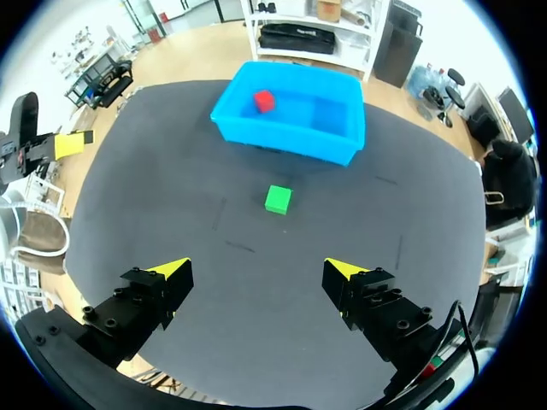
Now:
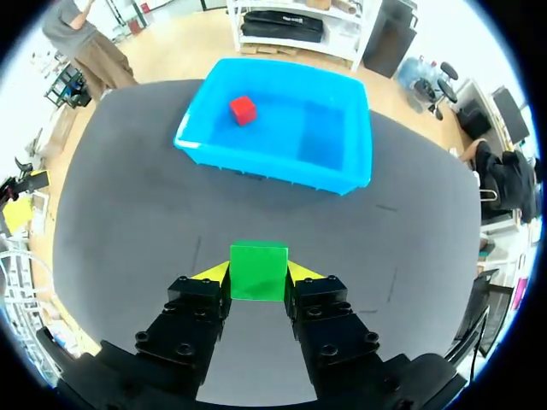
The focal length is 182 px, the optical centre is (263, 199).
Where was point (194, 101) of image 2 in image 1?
[226, 89]
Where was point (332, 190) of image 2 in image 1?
[338, 161]
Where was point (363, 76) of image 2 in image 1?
[374, 86]
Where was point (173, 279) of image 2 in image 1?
[194, 239]
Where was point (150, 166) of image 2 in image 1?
[183, 144]
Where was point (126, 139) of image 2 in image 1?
[159, 124]
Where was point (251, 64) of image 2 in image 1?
[271, 66]
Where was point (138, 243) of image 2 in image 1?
[164, 207]
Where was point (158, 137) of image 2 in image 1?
[190, 122]
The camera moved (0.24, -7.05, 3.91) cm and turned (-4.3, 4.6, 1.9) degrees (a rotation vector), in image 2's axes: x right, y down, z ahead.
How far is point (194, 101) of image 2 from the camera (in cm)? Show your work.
Match in image 1: (226, 89)
Lens distortion: too large to triangulate
Depth by eye ≈ 19.9 cm
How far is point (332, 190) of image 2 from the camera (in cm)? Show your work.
Match in image 1: (338, 161)
Lens distortion: too large to triangulate
Depth by eye ≈ 22.9 cm
